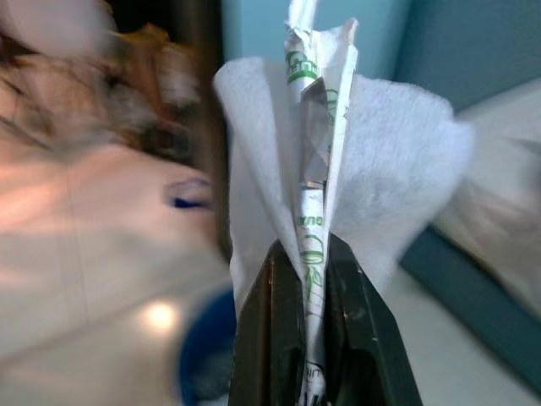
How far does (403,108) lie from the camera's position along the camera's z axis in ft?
0.37

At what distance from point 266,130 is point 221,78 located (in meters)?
0.03

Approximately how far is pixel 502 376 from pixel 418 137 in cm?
101.6

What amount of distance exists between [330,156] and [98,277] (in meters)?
1.06

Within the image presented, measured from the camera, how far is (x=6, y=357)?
2.717ft

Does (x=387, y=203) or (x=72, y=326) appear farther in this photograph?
(x=72, y=326)

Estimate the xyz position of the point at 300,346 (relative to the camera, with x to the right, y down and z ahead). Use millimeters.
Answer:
(5, 27, 63)

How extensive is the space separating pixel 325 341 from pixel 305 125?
0.165 ft

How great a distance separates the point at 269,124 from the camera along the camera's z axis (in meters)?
0.10

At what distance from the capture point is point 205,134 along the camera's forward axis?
0.83 meters

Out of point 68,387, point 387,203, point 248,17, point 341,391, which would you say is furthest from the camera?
point 68,387

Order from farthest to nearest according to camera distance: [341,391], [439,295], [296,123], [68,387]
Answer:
[439,295]
[68,387]
[296,123]
[341,391]

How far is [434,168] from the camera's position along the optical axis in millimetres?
110

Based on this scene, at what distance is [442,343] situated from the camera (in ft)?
2.92

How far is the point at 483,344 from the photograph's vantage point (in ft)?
2.90

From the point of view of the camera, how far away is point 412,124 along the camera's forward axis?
0.365 ft

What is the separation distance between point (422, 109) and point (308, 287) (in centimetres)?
7.7

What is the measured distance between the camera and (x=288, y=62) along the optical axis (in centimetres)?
9.3

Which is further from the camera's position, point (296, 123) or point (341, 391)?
point (296, 123)

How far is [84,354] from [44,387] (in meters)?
0.10

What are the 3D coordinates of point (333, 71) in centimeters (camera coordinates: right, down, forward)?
(1.6, -3.3, 8.9)

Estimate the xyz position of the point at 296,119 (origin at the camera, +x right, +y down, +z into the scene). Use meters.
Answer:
(0.006, -0.021, 0.090)
